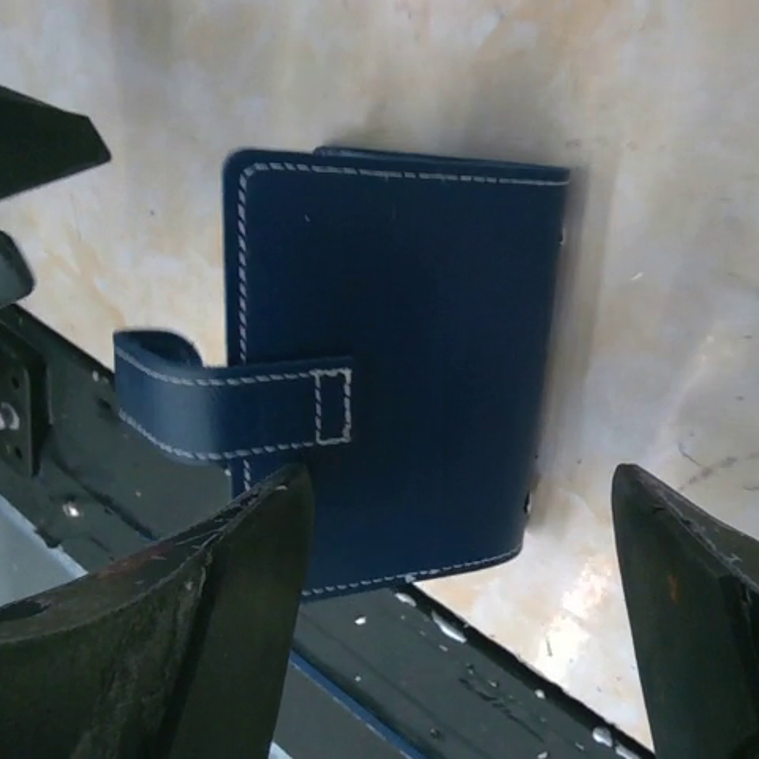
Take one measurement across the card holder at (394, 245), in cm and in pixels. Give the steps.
Real size ≈ 10.1 cm
Opposite edges: (306, 597), (352, 148)
Size in the image = √((352 − 306)² + (597 − 148)²) = 451 px
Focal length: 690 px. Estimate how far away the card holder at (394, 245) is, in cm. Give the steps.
Depth = focal length × real size / size in the image = 690 × 10.1 / 451 = 15.5 cm
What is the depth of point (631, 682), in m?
0.20
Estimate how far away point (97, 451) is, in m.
0.31
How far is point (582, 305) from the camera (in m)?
0.17
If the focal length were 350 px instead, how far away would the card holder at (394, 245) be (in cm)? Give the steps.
Depth = focal length × real size / size in the image = 350 × 10.1 / 451 = 7.8 cm
